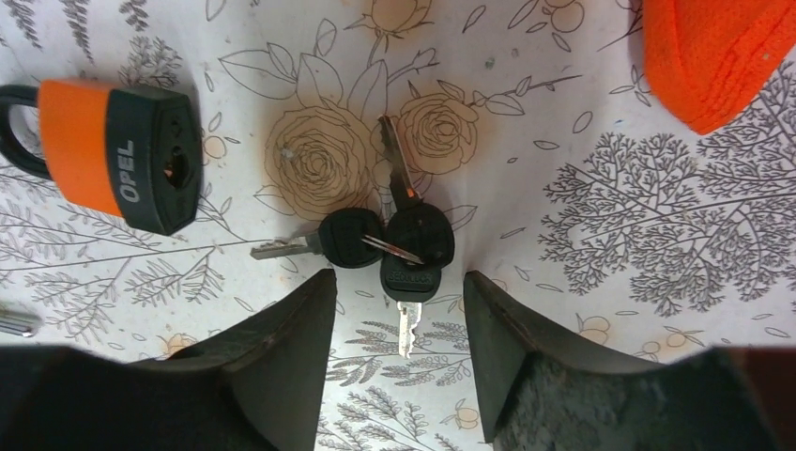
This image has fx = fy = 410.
Q1. Suppose you stand behind the camera facing the same way. Which shoulder, right or left, is the boxy brass padlock farther from?
a: right
b: left
A1. a

Q2. To tow the boxy brass padlock toward the nearer side edge of the picture, do you pull it right?
a: yes
b: no
A2. b

Q3. Measuring distance in pixels from the image's bottom edge, which of the black-headed key near (332, 241) or the boxy brass padlock is closer?
a: the black-headed key
b: the boxy brass padlock
A3. a

